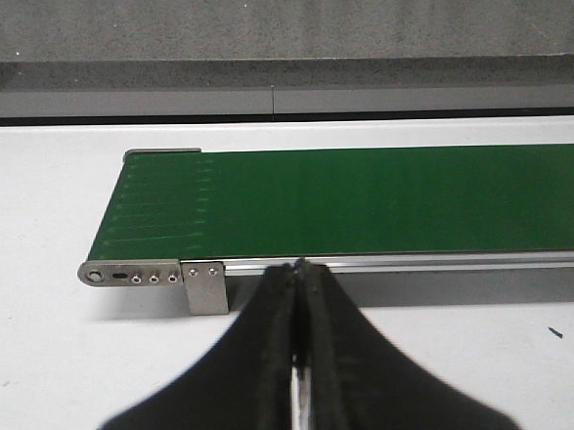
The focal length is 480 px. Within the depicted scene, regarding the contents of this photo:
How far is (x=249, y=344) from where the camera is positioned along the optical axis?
0.082 meters

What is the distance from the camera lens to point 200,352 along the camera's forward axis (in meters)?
0.407

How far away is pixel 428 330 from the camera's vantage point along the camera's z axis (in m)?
0.419

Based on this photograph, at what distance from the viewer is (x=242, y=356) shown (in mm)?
78

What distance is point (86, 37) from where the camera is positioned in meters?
0.640

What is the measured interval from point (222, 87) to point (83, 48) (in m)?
0.183

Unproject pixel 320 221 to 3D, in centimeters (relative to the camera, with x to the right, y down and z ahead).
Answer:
(2.9, 0.6, 42.1)

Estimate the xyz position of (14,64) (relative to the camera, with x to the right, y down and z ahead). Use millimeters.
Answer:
(-338, -187, 593)

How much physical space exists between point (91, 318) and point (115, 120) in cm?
32.5

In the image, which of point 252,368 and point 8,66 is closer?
point 252,368

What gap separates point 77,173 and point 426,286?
0.419 m

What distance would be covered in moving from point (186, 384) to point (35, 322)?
42.0cm

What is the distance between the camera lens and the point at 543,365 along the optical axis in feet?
1.293

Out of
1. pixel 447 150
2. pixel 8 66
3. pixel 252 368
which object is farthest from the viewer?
pixel 8 66

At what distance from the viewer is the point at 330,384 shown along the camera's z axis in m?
0.073

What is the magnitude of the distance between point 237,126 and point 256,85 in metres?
0.067

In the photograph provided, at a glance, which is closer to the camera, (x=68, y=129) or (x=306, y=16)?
(x=68, y=129)

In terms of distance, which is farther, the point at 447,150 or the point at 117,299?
the point at 447,150

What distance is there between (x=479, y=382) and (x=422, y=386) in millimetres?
359

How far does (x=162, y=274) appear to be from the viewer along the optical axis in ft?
1.279

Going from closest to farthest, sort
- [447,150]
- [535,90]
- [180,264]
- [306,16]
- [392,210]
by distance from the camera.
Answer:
[180,264]
[392,210]
[447,150]
[535,90]
[306,16]

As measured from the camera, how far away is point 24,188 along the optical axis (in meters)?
0.561

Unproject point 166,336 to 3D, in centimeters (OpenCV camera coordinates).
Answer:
(-10.2, 10.3, 41.8)
